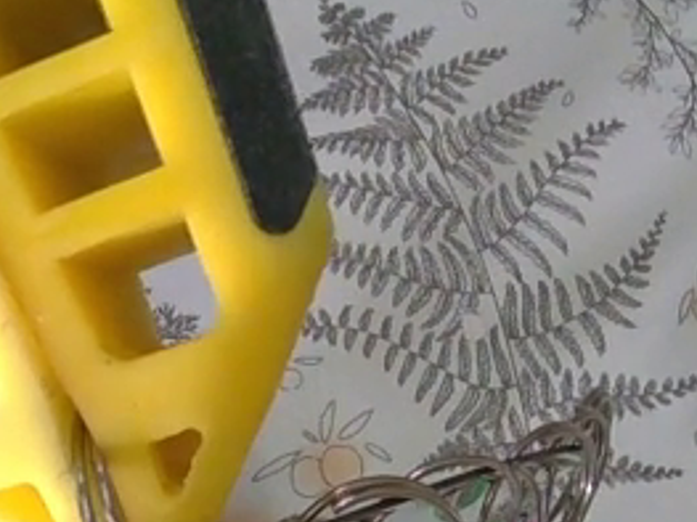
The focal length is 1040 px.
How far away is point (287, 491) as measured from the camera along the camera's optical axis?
0.237 m

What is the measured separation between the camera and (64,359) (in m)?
0.080

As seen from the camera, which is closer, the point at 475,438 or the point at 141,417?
the point at 141,417

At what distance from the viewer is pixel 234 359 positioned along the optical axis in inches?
3.25

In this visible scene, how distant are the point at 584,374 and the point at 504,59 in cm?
9.4

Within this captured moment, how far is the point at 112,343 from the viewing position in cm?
8.4

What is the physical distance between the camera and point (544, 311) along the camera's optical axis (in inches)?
10.39

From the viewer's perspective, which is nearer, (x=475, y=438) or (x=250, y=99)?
(x=250, y=99)

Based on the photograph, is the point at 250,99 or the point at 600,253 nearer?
the point at 250,99

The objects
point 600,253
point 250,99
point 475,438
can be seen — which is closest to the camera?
point 250,99

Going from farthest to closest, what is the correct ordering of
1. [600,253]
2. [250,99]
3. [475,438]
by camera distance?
[600,253] → [475,438] → [250,99]

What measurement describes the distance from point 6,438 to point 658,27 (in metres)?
0.265

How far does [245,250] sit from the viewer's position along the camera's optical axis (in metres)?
0.080

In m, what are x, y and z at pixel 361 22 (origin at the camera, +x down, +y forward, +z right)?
(-0.068, 0.300, 0.003)

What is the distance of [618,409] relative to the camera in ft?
0.833

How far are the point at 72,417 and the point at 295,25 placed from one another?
0.231 meters

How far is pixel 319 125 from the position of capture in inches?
11.17

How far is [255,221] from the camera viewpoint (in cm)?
8.0

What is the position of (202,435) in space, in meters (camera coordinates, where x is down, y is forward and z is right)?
(0.014, 0.084, -0.012)

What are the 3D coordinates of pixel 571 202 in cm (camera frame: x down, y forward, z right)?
(-1.5, 27.9, 5.7)

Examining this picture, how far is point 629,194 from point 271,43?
0.219 metres

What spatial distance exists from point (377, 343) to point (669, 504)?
7.6 cm

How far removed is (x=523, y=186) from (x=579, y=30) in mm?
55
